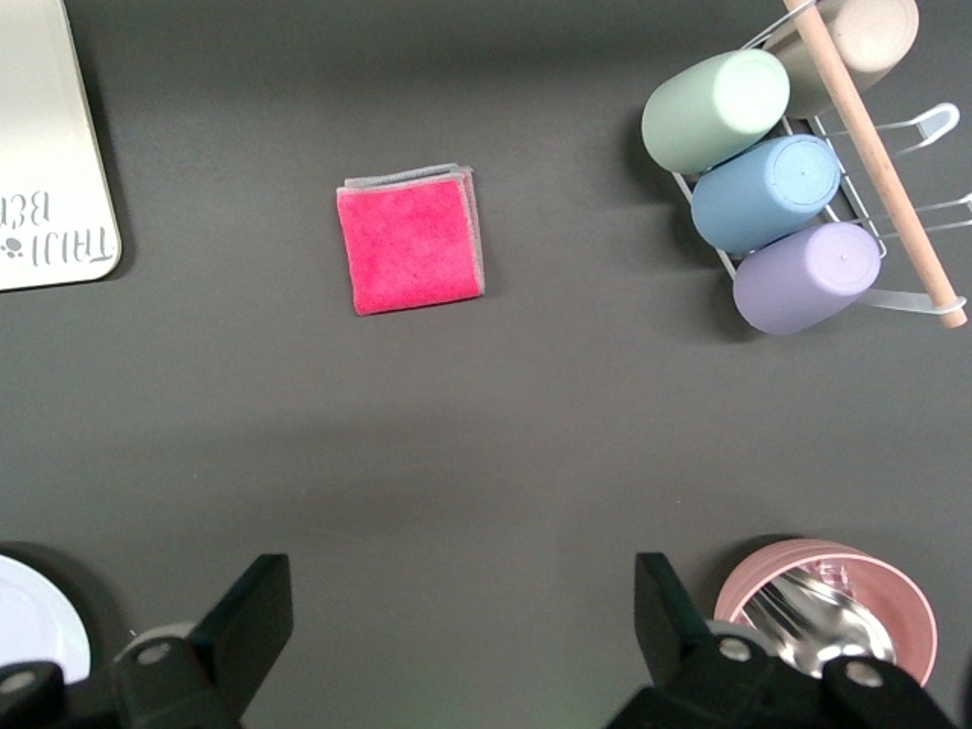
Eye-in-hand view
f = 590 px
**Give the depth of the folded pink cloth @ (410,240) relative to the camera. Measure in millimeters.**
537 millimeters.

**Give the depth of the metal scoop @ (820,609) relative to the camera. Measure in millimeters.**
555 millimeters.

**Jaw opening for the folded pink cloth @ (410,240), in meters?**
0.12 meters.

